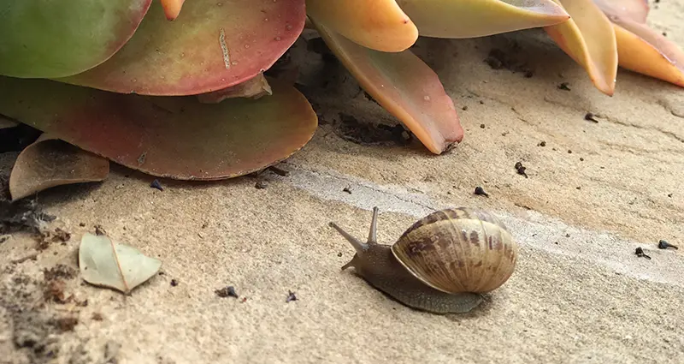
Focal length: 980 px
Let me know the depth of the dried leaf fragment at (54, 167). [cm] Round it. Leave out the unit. 28
